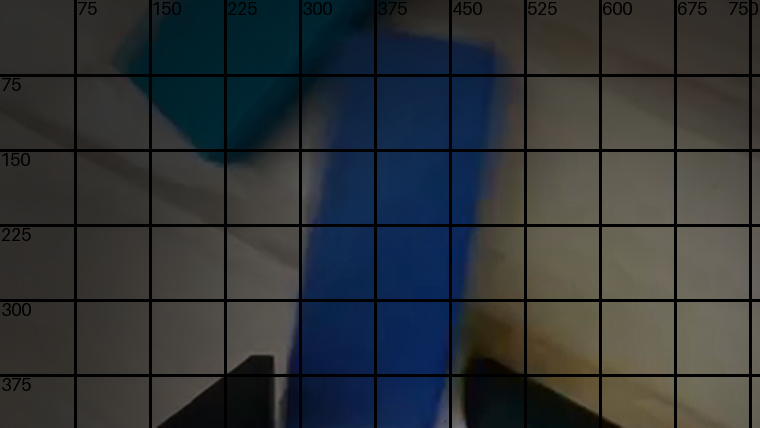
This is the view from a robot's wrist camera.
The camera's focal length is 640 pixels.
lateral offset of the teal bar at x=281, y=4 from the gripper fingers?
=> I'd say 1.6cm to the left.
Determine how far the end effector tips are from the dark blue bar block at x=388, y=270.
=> Approximately 2.9cm.
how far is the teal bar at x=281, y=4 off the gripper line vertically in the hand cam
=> About 6.1cm up.
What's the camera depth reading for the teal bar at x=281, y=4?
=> About 9.2cm from the camera.
